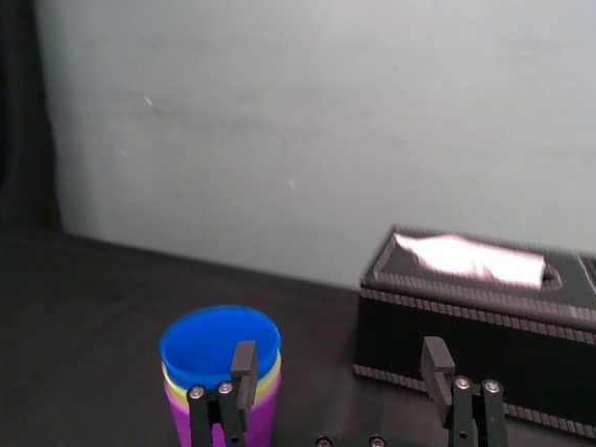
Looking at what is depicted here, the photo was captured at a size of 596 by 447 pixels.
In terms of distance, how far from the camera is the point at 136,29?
2.604 feet

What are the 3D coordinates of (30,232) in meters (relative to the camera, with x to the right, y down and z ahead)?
(-0.416, 0.014, 0.647)

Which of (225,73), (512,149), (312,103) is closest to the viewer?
(512,149)

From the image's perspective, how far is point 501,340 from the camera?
0.279 metres

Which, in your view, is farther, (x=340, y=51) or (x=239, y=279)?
(x=340, y=51)

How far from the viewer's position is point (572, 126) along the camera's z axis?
1.829 ft

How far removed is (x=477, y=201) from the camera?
64.0 centimetres

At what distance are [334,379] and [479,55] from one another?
0.498 metres

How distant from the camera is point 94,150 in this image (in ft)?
3.081

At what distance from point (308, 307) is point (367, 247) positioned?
1.050 ft

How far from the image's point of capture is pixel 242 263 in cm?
87.2

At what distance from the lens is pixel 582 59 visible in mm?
530

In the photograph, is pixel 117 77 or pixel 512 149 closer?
pixel 512 149

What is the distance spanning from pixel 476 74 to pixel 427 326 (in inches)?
17.48

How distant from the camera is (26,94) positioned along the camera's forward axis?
82.8 centimetres

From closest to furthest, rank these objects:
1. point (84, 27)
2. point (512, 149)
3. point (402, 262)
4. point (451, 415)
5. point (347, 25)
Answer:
point (451, 415)
point (402, 262)
point (512, 149)
point (347, 25)
point (84, 27)

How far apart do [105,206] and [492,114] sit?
2.794 ft

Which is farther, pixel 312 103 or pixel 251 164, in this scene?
pixel 251 164

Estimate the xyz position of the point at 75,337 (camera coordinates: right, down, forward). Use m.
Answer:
(-0.214, 0.110, 0.399)

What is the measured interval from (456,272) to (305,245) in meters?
0.487

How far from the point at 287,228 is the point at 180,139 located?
0.284 m

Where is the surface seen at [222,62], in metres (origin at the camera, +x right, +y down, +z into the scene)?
(-0.137, -0.292, 0.743)

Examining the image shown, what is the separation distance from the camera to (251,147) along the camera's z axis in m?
0.774
